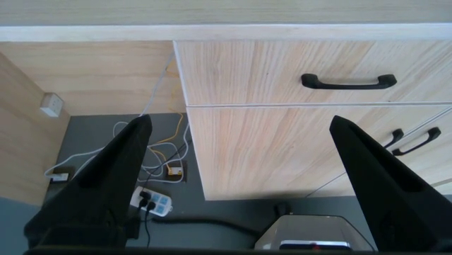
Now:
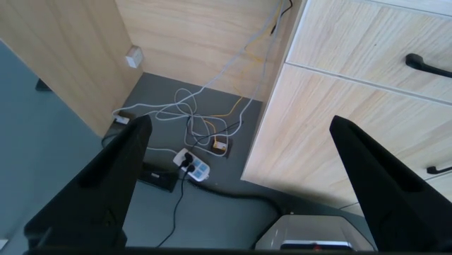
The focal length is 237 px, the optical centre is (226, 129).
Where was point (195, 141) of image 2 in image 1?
[148, 174]
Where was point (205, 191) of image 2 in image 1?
[173, 224]
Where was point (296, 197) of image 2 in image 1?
[264, 198]
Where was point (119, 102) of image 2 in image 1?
[50, 159]
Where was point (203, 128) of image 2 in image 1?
[152, 159]
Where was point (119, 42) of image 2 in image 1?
[26, 96]
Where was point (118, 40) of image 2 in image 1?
[23, 94]
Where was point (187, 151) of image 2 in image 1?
[142, 189]
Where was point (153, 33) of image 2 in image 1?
[63, 76]
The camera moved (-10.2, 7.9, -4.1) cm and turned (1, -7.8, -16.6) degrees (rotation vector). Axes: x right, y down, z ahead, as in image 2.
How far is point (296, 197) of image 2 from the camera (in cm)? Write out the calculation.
Same point in image 1: (264, 198)
Lens distortion: small
Without the rotation = (264, 198) rotated by (-1, 7.8, 16.6) degrees = (275, 217)
Disparity in x = 275 - 296 = -21 px
Pixels from centre = 275 - 226 = 49 px
Depth = (focal length × move right - pixels from centre × move ahead) / disparity = (237 × (-10.2) - 49 × (-4.1)) / (-21) = (-2417.4 - (-200.9)) / (-21) = -2216.5 / (-21) = 105.5 cm
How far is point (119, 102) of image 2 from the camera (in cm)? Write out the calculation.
Same point in image 1: (50, 159)
Lens distortion: small
Without the rotation = (50, 159) rotated by (-1, 7.8, 16.6) degrees = (94, 118)
Disparity in x = 94 - 119 = -25 px
Pixels from centre = 94 - 226 = -132 px
Depth = (focal length × move right - pixels from centre × move ahead) / disparity = (237 × (-10.2) - (-132) × (-4.1)) / (-25) = (-2417.4 - 541.2) / (-25) = -2958.6 / (-25) = 118.3 cm
